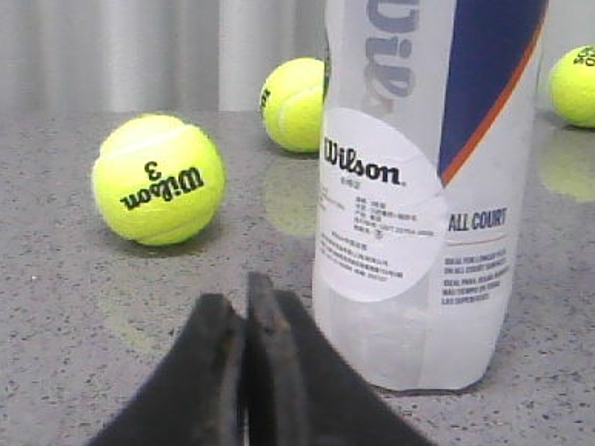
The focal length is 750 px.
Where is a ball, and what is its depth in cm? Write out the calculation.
Location: (157, 174)
Endpoints: (98, 158), (219, 202)
Size in pixels = sqrt((219 - 98)^2 + (202 - 158)^2) = 129 px
Physical size ≈ 6.5 cm
Depth = focal length * physical size / size in pixels = 750 * 6.5 / 129 = 37.8 cm
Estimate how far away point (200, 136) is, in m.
0.39
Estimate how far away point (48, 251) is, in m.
0.39
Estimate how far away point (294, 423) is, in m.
0.08
